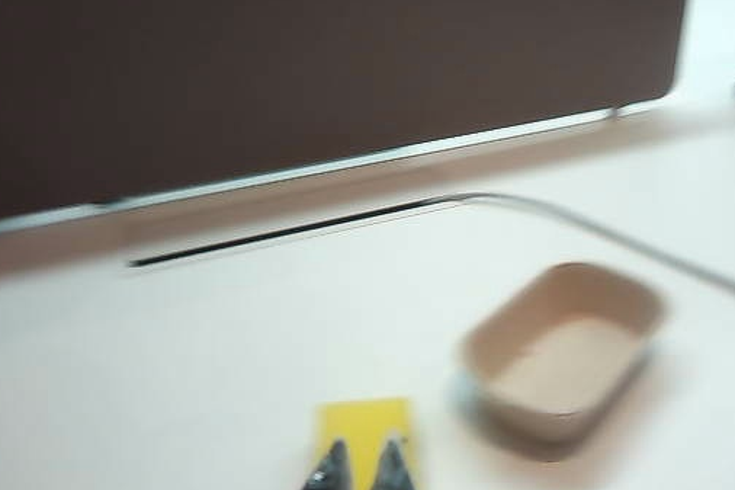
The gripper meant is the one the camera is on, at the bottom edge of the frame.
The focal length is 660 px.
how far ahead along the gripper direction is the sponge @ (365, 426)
Roughly 0.261 m
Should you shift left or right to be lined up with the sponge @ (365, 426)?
Left
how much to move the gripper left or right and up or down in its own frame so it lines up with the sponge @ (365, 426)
Left: 0.040 m, down: 0.277 m
